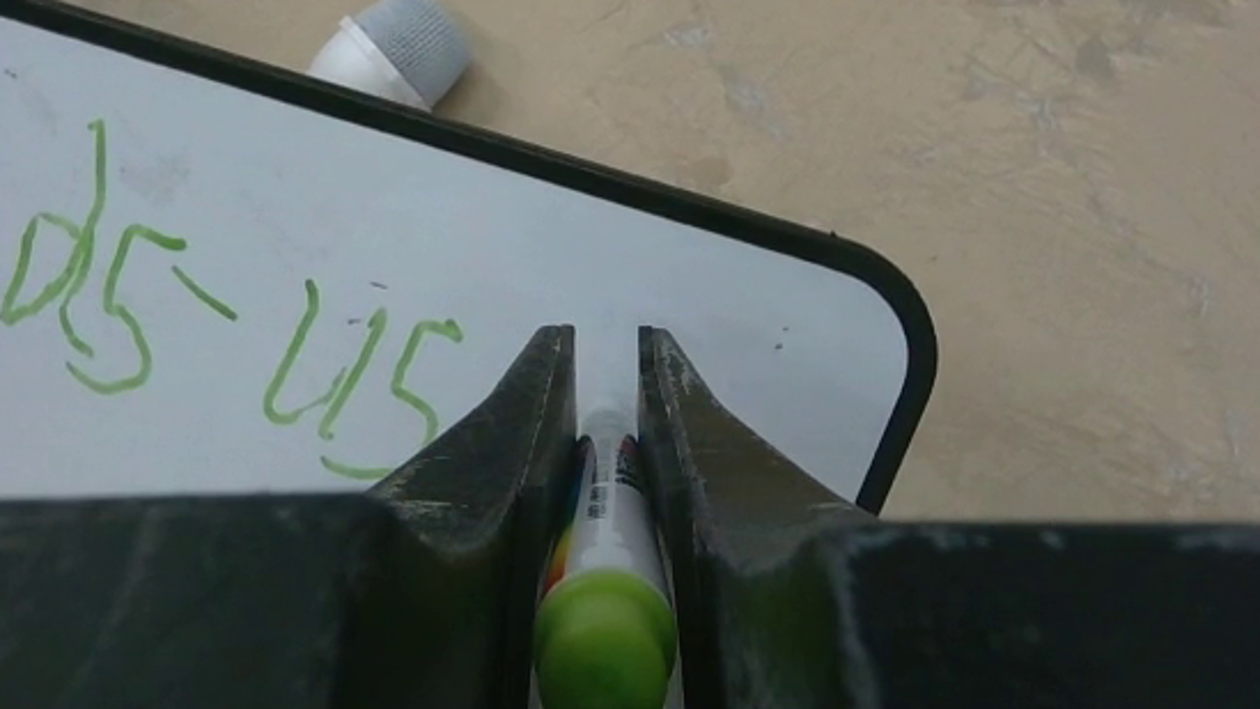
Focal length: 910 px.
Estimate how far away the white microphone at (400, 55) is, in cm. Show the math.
Actual size ≈ 4.6 cm
Edges: (348, 19), (449, 90)
Size in pixels = √((449 − 348)² + (90 − 19)²) = 123 px
Distance = focal length × actual size / size in pixels = 910 × 4.6 / 123 = 34.0 cm
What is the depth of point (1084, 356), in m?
0.32
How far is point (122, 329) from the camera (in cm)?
20.3
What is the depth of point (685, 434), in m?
0.10
